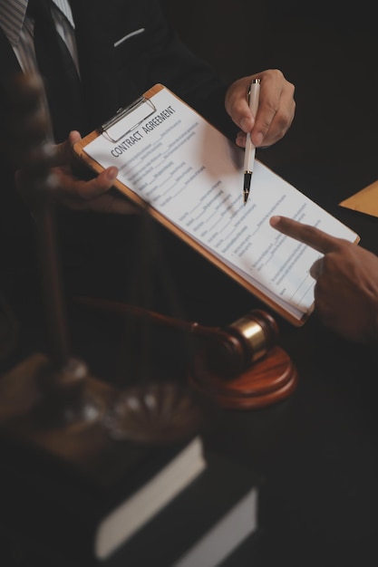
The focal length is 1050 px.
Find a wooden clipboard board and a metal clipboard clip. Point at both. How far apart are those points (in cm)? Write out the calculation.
Wooden clipboard board: pixel (161, 218), depth: about 105.1 cm
Metal clipboard clip: pixel (122, 120), depth: about 110.1 cm
Gap in the image plane: about 11.4 cm
Depth gap = 110.1 - 105.1 = 5.0 cm
Straight-line distance = sqrt(gap in the image plane^2 + depth gap^2) = sqrt(11.4^2 + 5.0^2) = 12.4 cm
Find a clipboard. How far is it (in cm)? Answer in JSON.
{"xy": [216, 159], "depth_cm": 113.9}
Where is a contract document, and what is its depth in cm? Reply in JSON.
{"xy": [211, 197], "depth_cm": 109.7}
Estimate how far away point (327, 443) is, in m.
0.926
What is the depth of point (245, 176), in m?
1.136
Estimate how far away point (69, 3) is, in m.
1.368
